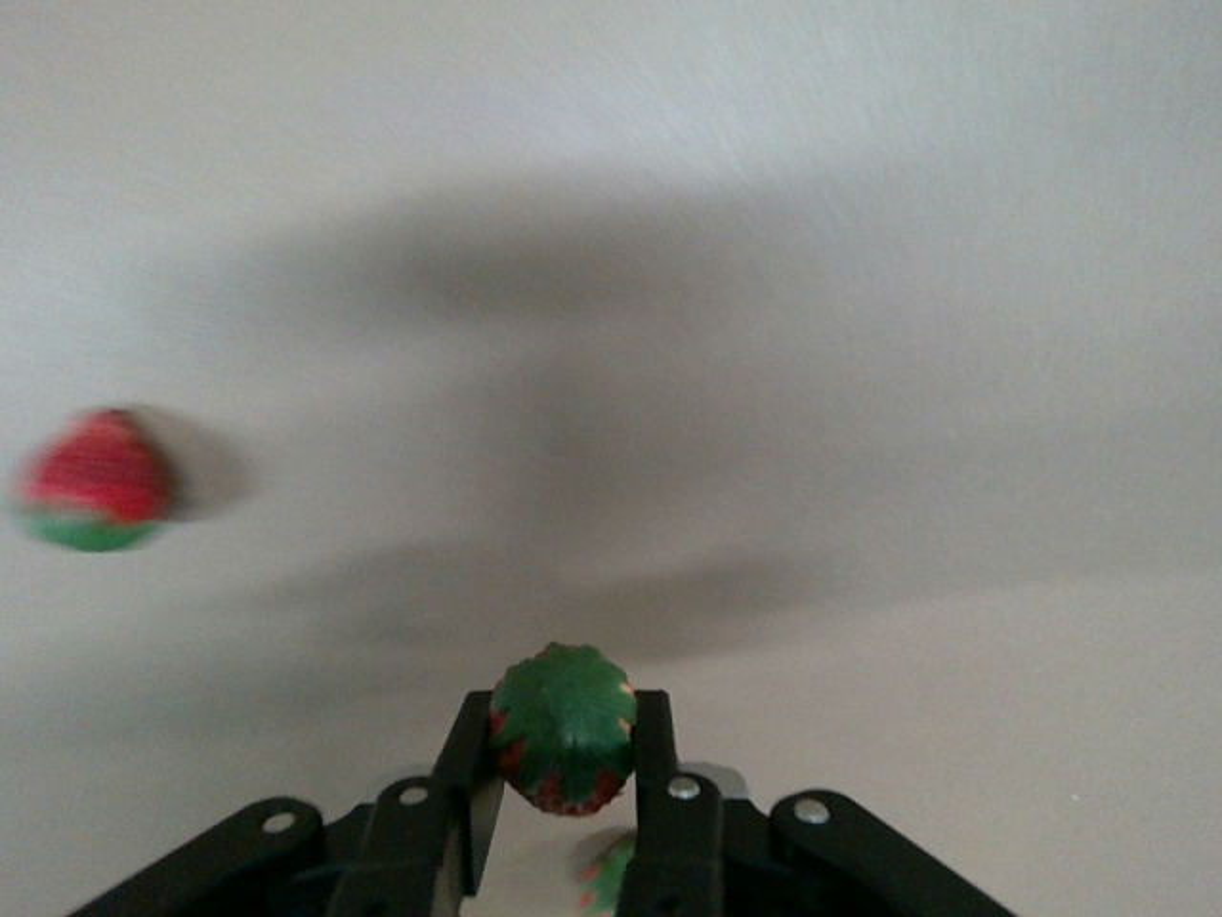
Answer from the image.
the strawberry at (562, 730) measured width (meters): 0.027
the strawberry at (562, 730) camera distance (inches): 5.3
